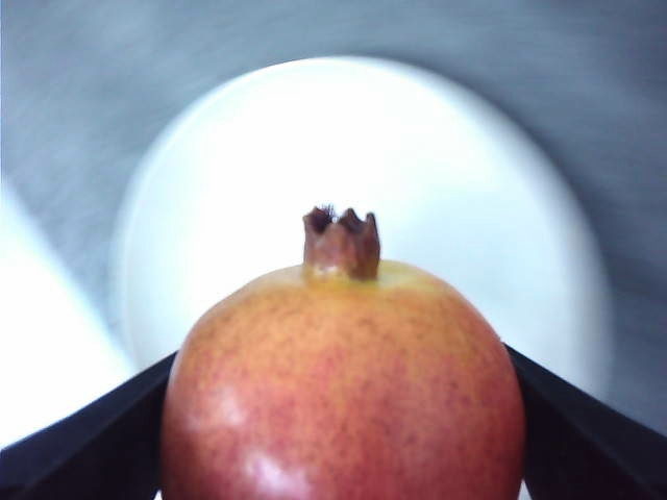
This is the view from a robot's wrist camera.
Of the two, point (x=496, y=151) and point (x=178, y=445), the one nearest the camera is point (x=178, y=445).
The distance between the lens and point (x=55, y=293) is 27.2cm.
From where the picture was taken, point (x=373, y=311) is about 8.3cm away.
